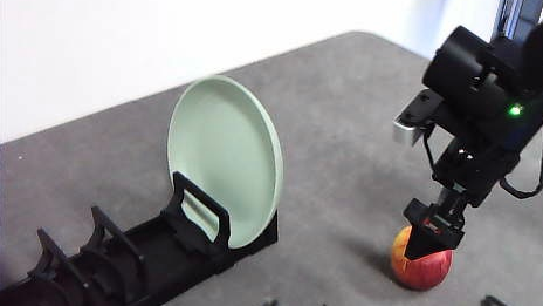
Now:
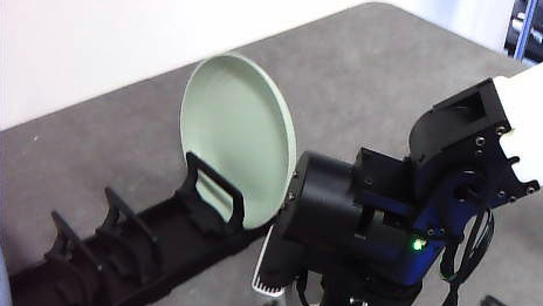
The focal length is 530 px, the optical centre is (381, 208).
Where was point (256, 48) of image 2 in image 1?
[243, 73]
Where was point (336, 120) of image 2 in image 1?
[320, 143]
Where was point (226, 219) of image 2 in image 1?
[212, 238]
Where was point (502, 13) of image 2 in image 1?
hidden
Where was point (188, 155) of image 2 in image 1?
[175, 175]
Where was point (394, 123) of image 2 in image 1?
[376, 147]
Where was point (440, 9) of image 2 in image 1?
[421, 39]
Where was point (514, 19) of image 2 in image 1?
hidden
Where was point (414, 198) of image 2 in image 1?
moved
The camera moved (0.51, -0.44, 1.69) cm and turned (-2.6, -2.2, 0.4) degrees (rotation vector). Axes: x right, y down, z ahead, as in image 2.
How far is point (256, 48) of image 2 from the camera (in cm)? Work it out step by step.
In image 1: (243, 73)
Lens distortion: small
Without the rotation = (243, 73) rotated by (2.6, 2.2, -0.4) degrees = (262, 49)
Disparity in x = 262 - 256 = 6 px, too small to triangulate
Estimated depth ≈ 97.1 cm
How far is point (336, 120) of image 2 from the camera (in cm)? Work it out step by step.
In image 1: (320, 143)
Lens distortion: small
Without the rotation = (320, 143) rotated by (2.6, 2.2, -0.4) degrees = (340, 119)
Disparity in x = 340 - 336 = 4 px, too small to triangulate
Estimated depth ≈ 82.8 cm
